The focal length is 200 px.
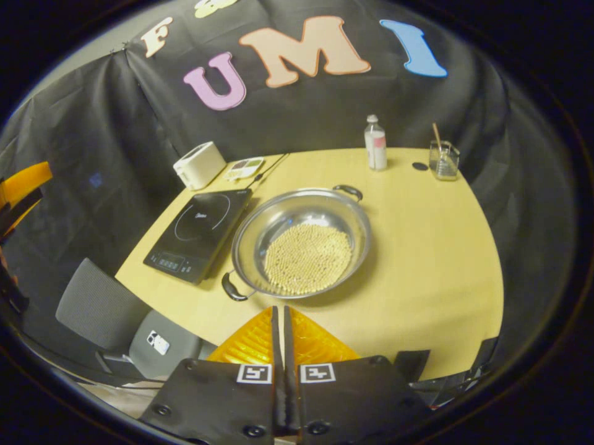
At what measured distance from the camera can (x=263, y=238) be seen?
0.453 m

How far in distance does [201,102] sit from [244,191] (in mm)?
496

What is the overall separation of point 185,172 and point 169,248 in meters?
0.405

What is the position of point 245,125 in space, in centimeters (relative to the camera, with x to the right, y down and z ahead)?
(-19.3, -43.9, 67.6)

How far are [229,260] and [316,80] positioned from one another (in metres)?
0.682

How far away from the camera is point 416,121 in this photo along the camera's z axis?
1.671ft

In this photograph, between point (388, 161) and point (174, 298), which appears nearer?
point (174, 298)

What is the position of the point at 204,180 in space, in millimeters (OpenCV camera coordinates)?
(-395, -209, 772)

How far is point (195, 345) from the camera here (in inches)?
21.36

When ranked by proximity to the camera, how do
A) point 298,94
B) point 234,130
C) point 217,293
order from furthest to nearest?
point 234,130 > point 298,94 > point 217,293

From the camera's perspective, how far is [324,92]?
52.7 cm

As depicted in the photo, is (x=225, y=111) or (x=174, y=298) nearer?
(x=174, y=298)

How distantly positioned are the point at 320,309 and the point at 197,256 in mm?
318

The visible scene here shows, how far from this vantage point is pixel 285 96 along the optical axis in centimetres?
56.5

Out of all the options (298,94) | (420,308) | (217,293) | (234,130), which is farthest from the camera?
(234,130)

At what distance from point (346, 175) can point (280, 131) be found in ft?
1.102

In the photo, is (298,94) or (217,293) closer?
(217,293)

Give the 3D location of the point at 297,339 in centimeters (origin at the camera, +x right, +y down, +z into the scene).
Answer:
(0.2, 7.5, 9.4)

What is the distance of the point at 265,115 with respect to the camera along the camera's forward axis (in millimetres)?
636

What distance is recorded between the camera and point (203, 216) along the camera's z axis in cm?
53.9

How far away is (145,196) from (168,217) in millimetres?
260

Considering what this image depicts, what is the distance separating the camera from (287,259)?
1.351 ft

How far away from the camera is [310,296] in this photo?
339 millimetres
